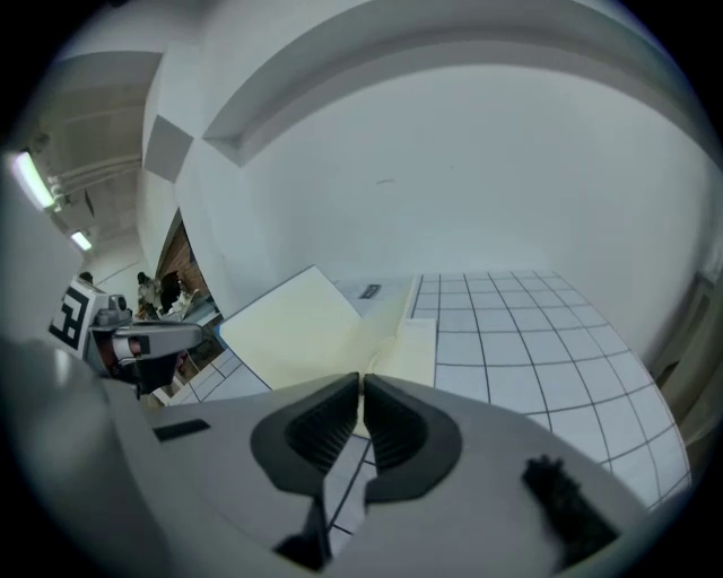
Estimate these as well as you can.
- How far does pixel (280, 193) lie from the point of view of this shot (cm)?
- Approx. 53.9 centimeters.
- Pixel (437, 307) is it farther from camera than pixel (346, 189)? (yes/no)
- No.
- Which has more distance from the camera: pixel (363, 269) or pixel (511, 253)?
- Pixel (363, 269).
